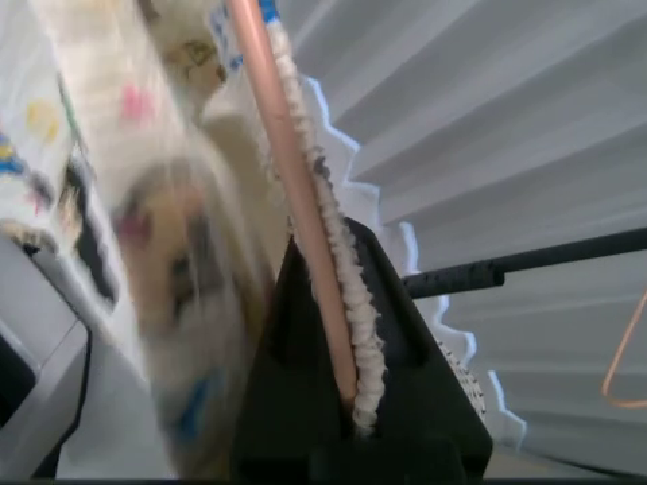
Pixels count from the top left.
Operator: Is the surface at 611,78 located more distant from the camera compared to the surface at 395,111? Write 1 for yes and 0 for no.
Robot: 0
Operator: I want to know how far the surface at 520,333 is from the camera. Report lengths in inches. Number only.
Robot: 53.5
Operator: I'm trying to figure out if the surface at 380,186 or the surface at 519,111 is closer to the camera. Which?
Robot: surface at 519,111
